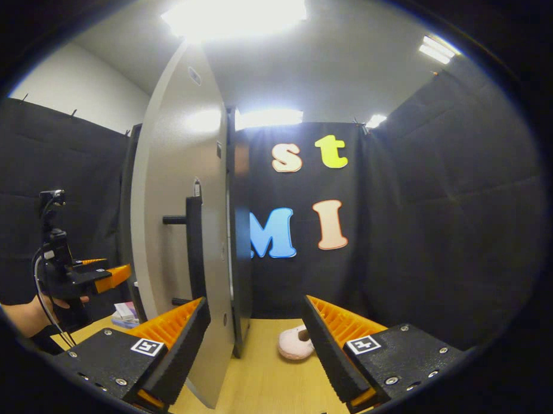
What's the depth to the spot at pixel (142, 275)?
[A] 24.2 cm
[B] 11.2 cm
[B] 11.2 cm
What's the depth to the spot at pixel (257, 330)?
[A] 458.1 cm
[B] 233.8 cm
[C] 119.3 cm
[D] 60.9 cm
[D] 60.9 cm
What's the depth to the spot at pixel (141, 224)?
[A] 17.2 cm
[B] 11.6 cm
[B] 11.6 cm
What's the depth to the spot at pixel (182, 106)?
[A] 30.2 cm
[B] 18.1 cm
[B] 18.1 cm
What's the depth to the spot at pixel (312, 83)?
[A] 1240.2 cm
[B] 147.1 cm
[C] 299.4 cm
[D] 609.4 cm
[B] 147.1 cm
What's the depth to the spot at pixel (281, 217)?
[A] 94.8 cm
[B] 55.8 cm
[A] 94.8 cm
